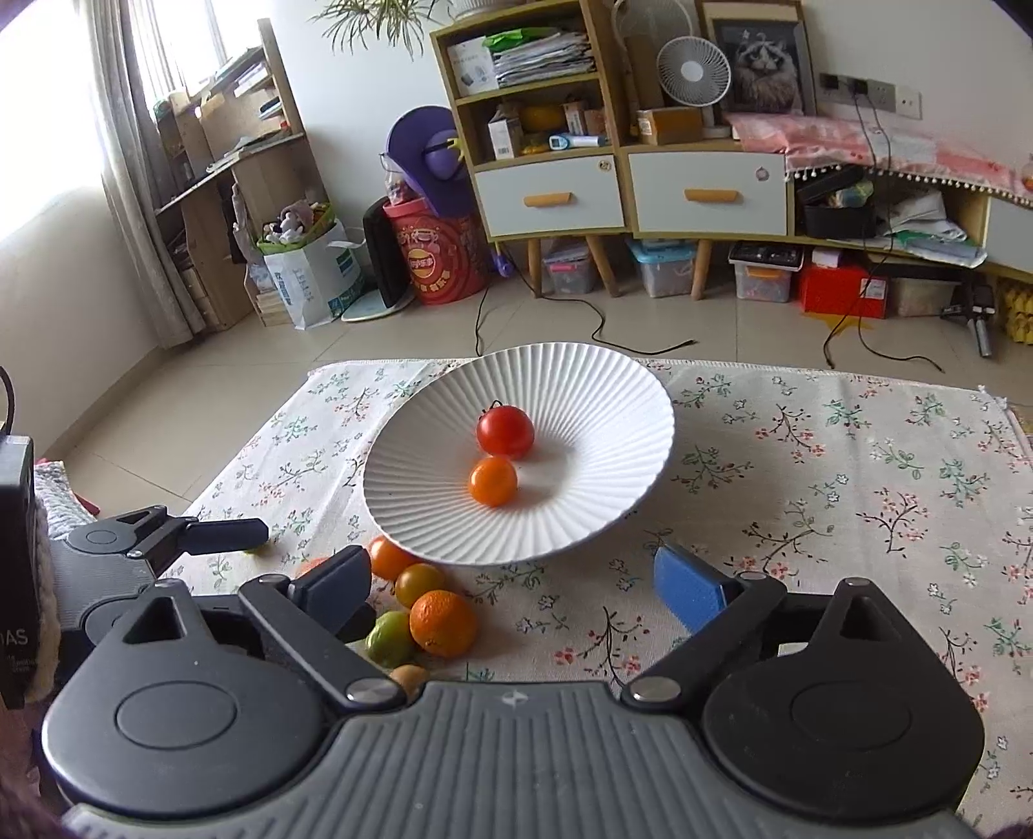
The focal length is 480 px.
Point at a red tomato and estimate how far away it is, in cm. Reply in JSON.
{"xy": [503, 426], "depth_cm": 33.3}
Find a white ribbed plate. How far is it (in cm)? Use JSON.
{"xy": [600, 415], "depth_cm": 33.7}
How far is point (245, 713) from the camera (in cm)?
4.6
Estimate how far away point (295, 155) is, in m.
1.515
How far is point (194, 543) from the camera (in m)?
0.219
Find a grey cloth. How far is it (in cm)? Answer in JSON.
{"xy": [137, 179], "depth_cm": 144.2}
